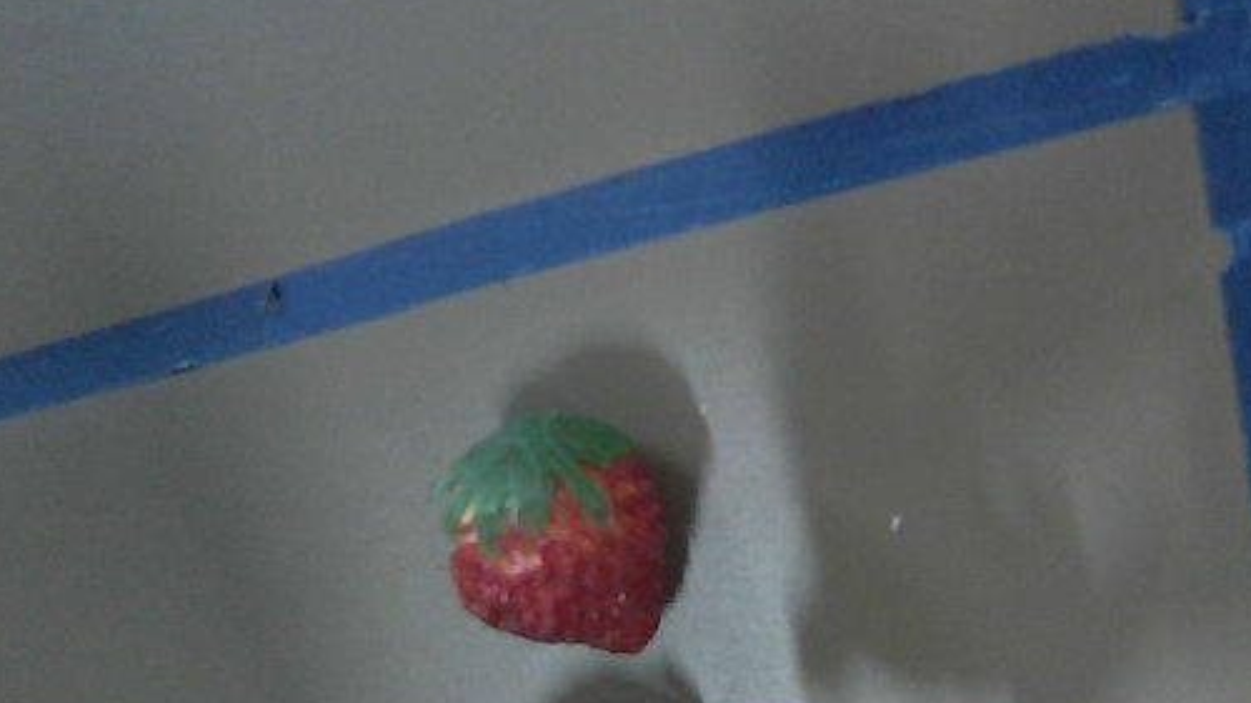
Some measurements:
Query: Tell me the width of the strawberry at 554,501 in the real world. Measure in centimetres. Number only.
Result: 2.9
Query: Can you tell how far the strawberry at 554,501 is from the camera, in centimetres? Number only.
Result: 15.1
